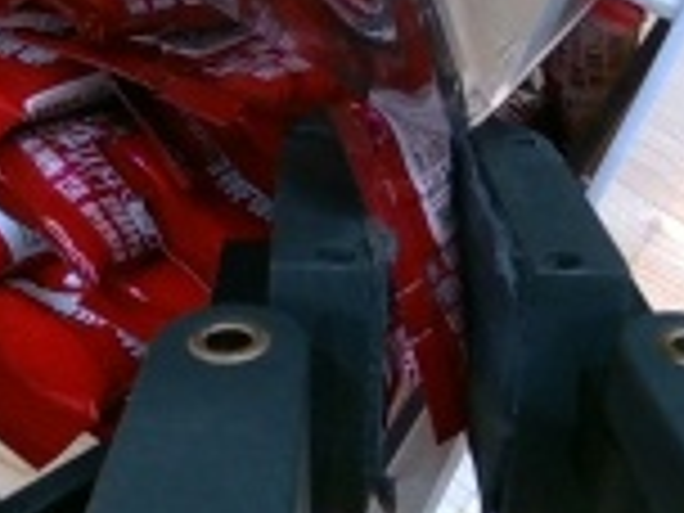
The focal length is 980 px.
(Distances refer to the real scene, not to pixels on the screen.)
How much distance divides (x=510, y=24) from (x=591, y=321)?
0.024 meters

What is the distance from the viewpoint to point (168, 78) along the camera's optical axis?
97mm

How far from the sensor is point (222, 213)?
0.118 meters

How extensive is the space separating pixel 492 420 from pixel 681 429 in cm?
2.2

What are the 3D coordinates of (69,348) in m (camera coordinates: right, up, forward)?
(-0.030, -0.010, 0.109)

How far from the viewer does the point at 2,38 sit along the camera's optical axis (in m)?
0.120

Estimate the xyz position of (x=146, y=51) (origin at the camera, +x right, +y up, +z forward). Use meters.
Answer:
(-0.021, 0.022, 0.105)

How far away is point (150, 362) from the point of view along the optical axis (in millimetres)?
71

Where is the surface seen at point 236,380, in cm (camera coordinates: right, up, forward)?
(-0.7, -0.9, 7.0)

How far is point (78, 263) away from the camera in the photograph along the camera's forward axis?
0.371 feet

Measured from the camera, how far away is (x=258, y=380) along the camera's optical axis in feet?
0.229

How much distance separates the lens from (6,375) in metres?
0.100

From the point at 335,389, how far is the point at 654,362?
0.081 ft

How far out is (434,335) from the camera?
0.092 metres

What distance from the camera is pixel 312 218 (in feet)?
0.274
